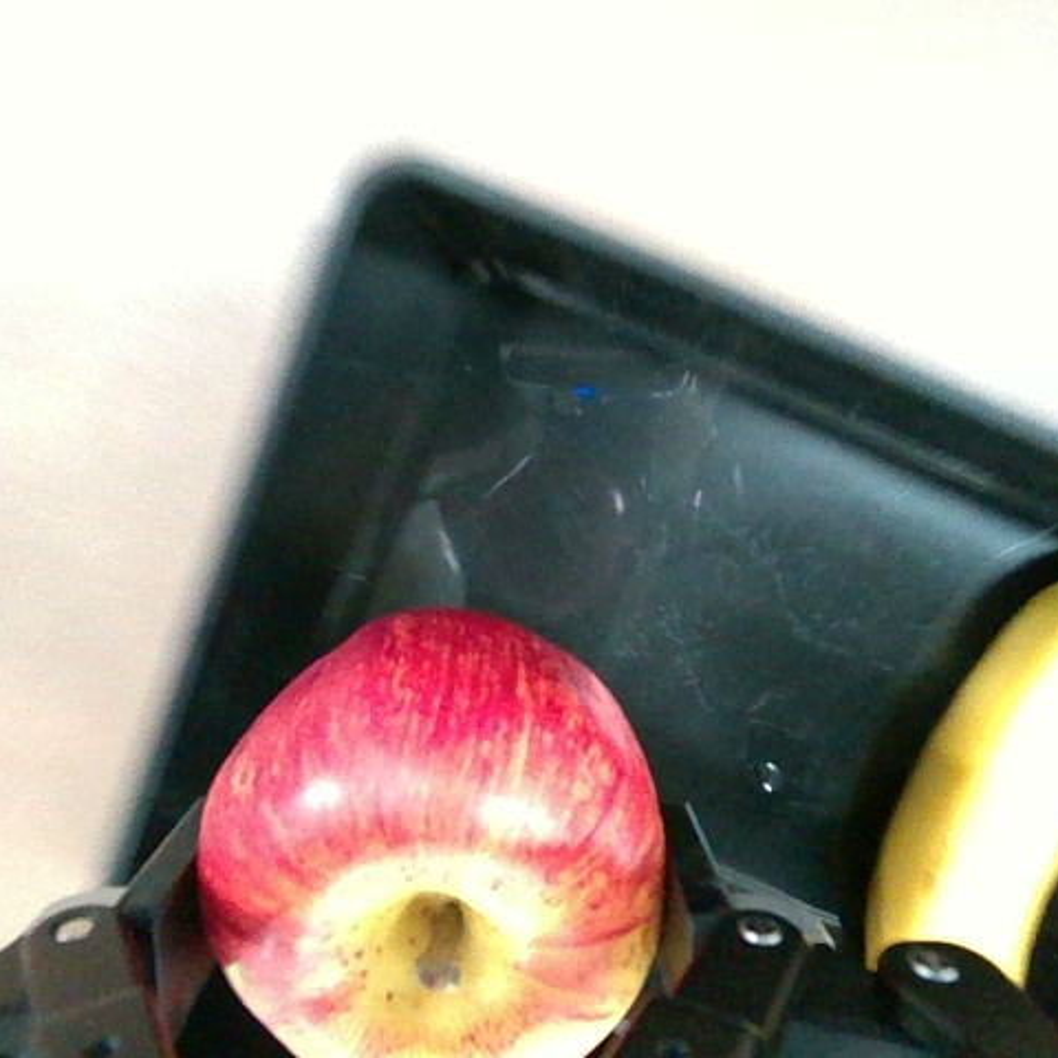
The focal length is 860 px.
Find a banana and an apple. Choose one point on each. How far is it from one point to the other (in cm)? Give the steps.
Banana: at (1041, 732), depth ~ 22.0 cm
Apple: at (433, 849), depth ~ 11.1 cm
Gap in the image plane ~ 15.0 cm
Depth gap = 22.0 - 11.1 = 10.9 cm
Total distance = sqrt(gap in the image plane**2 + depth gap**2) = sqrt(15.0**2 + 10.9**2) = 18.5 cm
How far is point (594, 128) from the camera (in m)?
0.240
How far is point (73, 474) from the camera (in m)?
0.283
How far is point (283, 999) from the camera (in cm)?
12.0
